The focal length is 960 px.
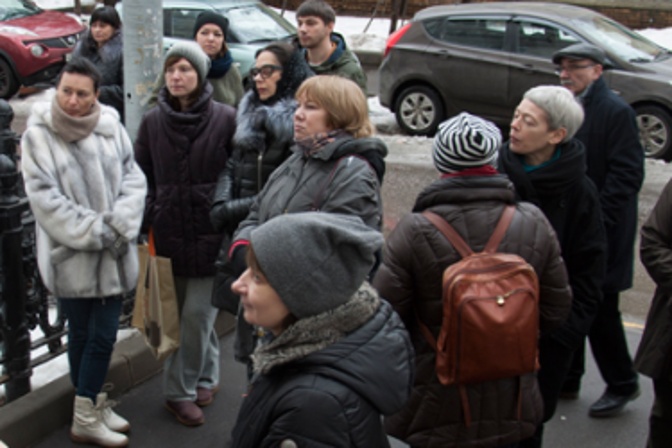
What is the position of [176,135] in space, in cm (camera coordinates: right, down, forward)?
(-78, -43, 463)

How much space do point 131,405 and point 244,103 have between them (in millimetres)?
1686

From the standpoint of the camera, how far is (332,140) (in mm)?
3862

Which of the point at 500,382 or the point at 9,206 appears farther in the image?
the point at 9,206

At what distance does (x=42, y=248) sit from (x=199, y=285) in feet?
2.74

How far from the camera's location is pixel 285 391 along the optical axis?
228 cm

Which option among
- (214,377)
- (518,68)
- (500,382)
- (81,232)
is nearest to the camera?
(500,382)

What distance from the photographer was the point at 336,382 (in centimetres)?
228

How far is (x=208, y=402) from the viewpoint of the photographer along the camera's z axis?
4.95 m

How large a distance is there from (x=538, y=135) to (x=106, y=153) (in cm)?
188

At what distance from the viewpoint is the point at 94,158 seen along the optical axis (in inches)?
167

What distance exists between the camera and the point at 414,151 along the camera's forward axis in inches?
489

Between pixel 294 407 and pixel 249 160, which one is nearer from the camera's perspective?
pixel 294 407

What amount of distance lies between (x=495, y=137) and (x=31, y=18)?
48.0 ft

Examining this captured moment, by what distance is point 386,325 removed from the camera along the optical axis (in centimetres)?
248

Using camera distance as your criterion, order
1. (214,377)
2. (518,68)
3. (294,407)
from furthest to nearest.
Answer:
(518,68) → (214,377) → (294,407)

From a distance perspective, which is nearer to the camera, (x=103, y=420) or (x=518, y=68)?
(x=103, y=420)

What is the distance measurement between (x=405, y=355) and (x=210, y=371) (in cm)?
271

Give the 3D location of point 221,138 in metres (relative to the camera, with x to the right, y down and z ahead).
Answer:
(-0.56, -0.42, 4.67)

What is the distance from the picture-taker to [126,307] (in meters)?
5.53

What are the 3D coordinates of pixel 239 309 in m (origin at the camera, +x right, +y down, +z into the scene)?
(-0.42, 0.37, 4.08)

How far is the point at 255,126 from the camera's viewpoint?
4510 mm

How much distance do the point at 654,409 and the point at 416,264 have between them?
5.08ft
